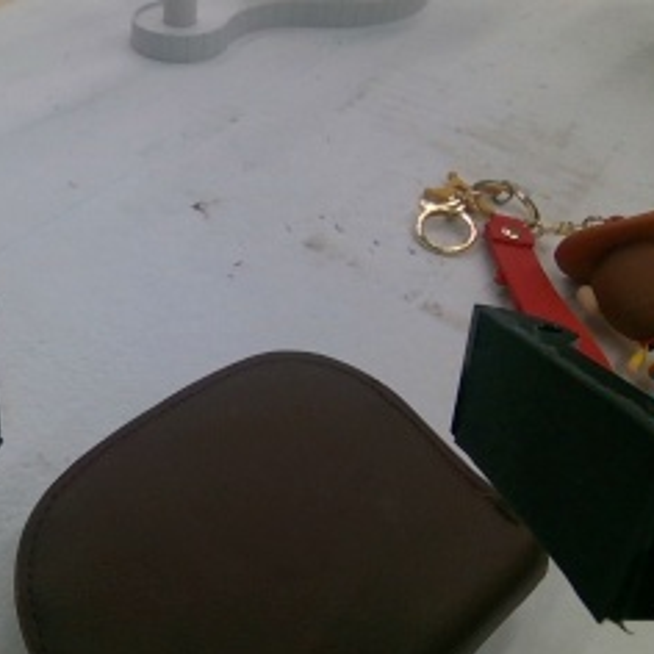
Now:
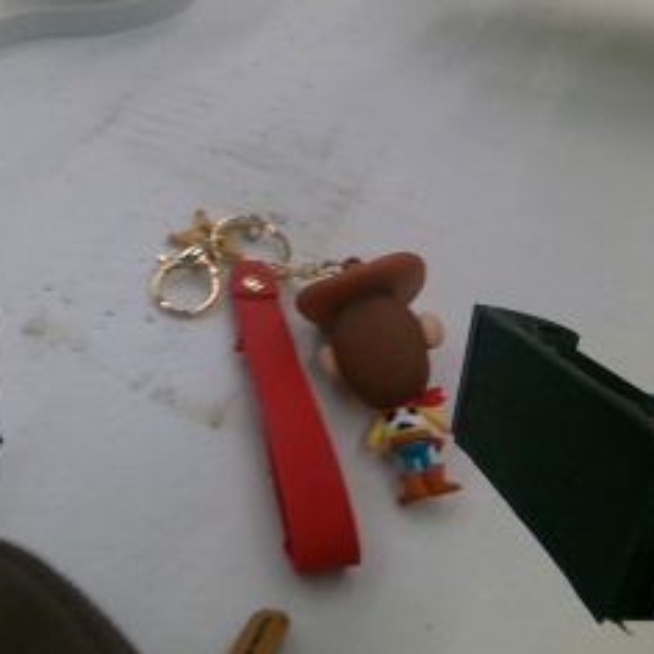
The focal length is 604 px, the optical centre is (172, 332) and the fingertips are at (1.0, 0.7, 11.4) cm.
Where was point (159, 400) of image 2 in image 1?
[428, 311]
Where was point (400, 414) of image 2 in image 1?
out of view
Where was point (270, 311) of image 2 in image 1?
[526, 256]
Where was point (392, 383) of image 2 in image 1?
out of view
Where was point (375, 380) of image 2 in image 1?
[642, 313]
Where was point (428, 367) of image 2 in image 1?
out of view
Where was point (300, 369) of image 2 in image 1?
[561, 302]
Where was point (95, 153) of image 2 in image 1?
[349, 121]
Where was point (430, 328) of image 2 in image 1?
out of view
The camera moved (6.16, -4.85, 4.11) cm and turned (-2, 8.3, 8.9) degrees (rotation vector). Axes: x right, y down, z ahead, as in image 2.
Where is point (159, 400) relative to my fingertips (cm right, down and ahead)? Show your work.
Same point in image 1: (428, 311)
Lens distortion: small
Without the rotation = (428, 311) rotated by (2, -8.3, -8.9) degrees = (323, 260)
Shift in x = 323 - 159 = 164 px
Pixels from centre = 323 - 172 = 151 px
Depth = (focal length * move right - pixels from centre * move ahead) / shift = (604 * 6.16 - 151 * 4.11) / 164 = (3720.64 - 620.61) / 164 = 3100.03 / 164 = 18.9 cm
Right of the camera = (x - centre x) * depth / focal length = (159 - 172) * 18.9 / 604 = -0.4 cm
Down from the camera = (y - centre y) * depth / focal length = (400 - 332) * 18.9 / 604 = 2.1 cm
From the fingertips = (right, down, depth) - fingertips = (-0.4, 2.1, 18.9) - (1.0, 0.7, 11.4) = (-1.4, 1.4, 7.5) cm
Between the fingers? no
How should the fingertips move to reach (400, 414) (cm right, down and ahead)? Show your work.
Same point in image 1: out of view, so can't triangulate
Depth by eye ≈ 16.8 cm
Right of the camera = (x - centre x) * depth / focal length = (400 - 172) * 16.8 / 604 = 6.3 cm
Down from the camera = (y - centre y) * depth / focal length = (414 - 332) * 16.8 / 604 = 2.3 cm
From the fingertips = (right, down, depth) - fingertips = (6.3, 2.3, 16.8) - (1.0, 0.7, 11.4) = (5.3, 1.6, 5.4) cm
Between the fingers? no
